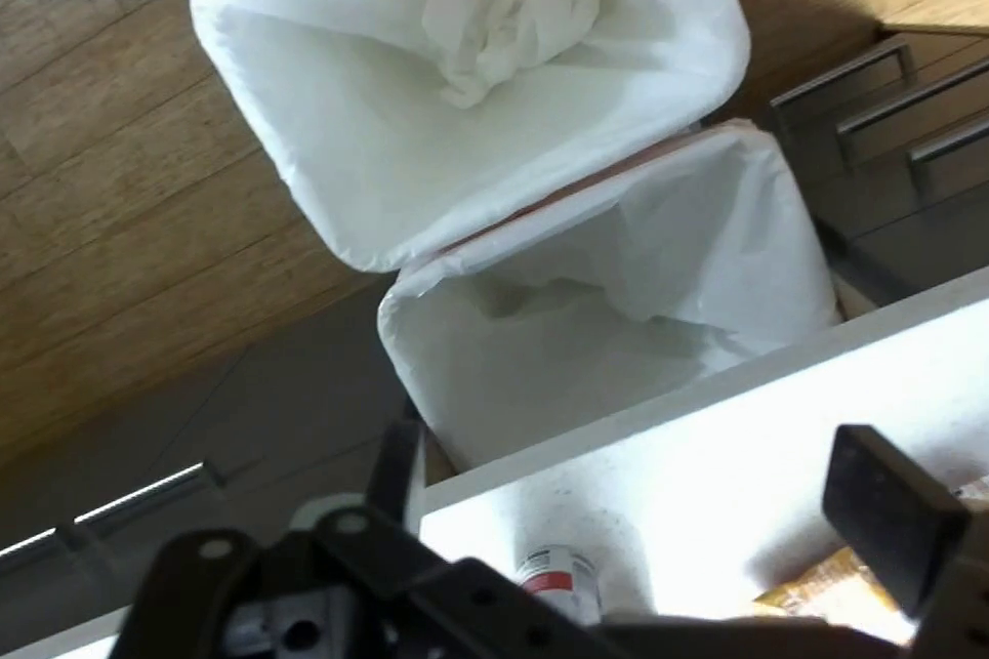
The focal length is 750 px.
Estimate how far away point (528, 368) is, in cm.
86.0
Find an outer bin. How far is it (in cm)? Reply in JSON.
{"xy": [372, 134], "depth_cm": 78.1}
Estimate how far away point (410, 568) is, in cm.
10.1
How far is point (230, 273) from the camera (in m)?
1.394
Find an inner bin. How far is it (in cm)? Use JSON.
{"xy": [733, 219], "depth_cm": 63.8}
